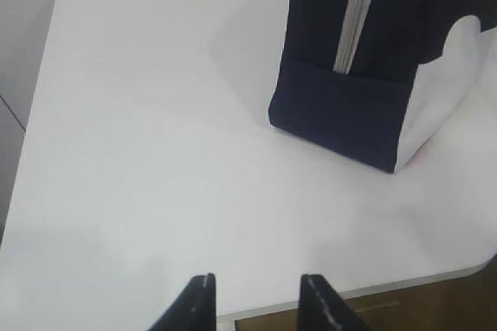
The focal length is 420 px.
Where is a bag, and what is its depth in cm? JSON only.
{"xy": [377, 71], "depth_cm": 32.2}
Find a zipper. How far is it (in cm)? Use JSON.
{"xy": [348, 28], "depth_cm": 30.7}
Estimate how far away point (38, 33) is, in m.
0.680
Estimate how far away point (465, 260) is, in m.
0.340
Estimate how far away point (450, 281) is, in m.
0.372
